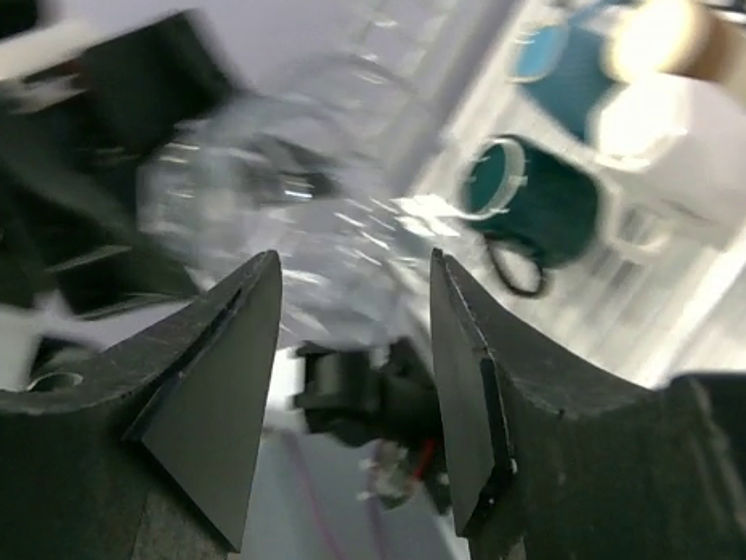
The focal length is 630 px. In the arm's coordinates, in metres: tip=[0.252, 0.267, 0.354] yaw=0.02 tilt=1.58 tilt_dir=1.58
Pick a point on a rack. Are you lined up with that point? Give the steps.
Rack: at (745, 304)
Where the gripper would land if lowered straight down: right of the image
Gap right in the image ≈ -0.055 m
Gap up in the image ≈ 0.131 m
Image right, in the arm's axes = (cos(yaw), sin(yaw)) = (cos(0.02), sin(0.02)) = (1.000, 0.020)
Image up, in the arm's axes = (-sin(yaw), cos(yaw)) = (-0.020, 1.000)
Move = gap right × image right + gap up × image up = -0.055 × (1.000, 0.020) + 0.131 × (-0.020, 1.000) = (-0.058, 0.130) m
Target = tip + move = (0.252, 0.267) + (-0.058, 0.130) = (0.194, 0.397) m
Length of the move = √((-0.058)² + 0.130²) = 0.142 m
Lined up (within 0.02 m)? 0.142 ≥ 0.02, so no
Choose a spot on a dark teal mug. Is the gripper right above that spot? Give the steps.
Dark teal mug: at (531, 204)
Where the gripper would land if lowered straight down: right of the image
Gap right in the image ≈ -0.122 m
Gap up in the image ≈ 0.205 m
Image right, in the arm's axes = (cos(yaw), sin(yaw)) = (cos(0.02), sin(0.02)) = (1.000, 0.020)
Image up, in the arm's axes = (-sin(yaw), cos(yaw)) = (-0.020, 1.000)
Move = gap right × image right + gap up × image up = -0.122 × (1.000, 0.020) + 0.205 × (-0.020, 1.000) = (-0.126, 0.203) m
Target = tip + move = (0.252, 0.267) + (-0.126, 0.203) = (0.126, 0.470) m
Length of the move = √((-0.126)² + 0.203²) = 0.239 m
Lined up (within 0.02 m)? 0.239 ≥ 0.02, so no
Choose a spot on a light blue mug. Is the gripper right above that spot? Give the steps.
Light blue mug: at (560, 76)
Where the gripper would land if lowered straight down: right of the image
Gap right in the image ≈ -0.055 m
Gap up in the image ≈ 0.265 m
Image right, in the arm's axes = (cos(yaw), sin(yaw)) = (cos(0.02), sin(0.02)) = (1.000, 0.020)
Image up, in the arm's axes = (-sin(yaw), cos(yaw)) = (-0.020, 1.000)
Move = gap right × image right + gap up × image up = -0.055 × (1.000, 0.020) + 0.265 × (-0.020, 1.000) = (-0.060, 0.264) m
Target = tip + move = (0.252, 0.267) + (-0.060, 0.264) = (0.192, 0.531) m
Length of the move = √((-0.060)² + 0.264²) = 0.271 m
Lined up (within 0.02 m)? 0.271 ≥ 0.02, so no
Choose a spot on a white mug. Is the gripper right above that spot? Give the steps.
White mug: at (681, 148)
Where the gripper would land if lowered straight down: right of the image
Gap right in the image ≈ 0.006 m, ignoring height (the point only appears left of the landing spot because of the viewpoint)
Gap up in the image ≈ 0.141 m
Image right, in the arm's axes = (cos(yaw), sin(yaw)) = (cos(0.02), sin(0.02)) = (1.000, 0.020)
Image up, in the arm's axes = (-sin(yaw), cos(yaw)) = (-0.020, 1.000)
Move = gap right × image right + gap up × image up = 0.006 × (1.000, 0.020) + 0.141 × (-0.020, 1.000) = (0.003, 0.141) m
Target = tip + move = (0.252, 0.267) + (0.003, 0.141) = (0.255, 0.408) m
Length of the move = √(0.003² + 0.141²) = 0.141 m
Lined up (within 0.02 m)? 0.141 ≥ 0.02, so no
